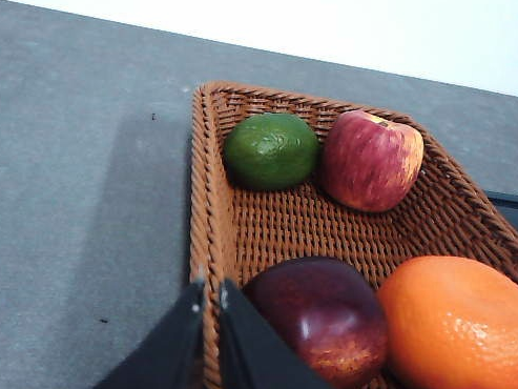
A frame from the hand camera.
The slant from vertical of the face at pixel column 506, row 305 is 85 deg.
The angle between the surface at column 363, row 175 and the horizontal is 85 deg.
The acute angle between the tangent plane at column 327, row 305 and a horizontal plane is 19 deg.
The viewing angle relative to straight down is 58 deg.
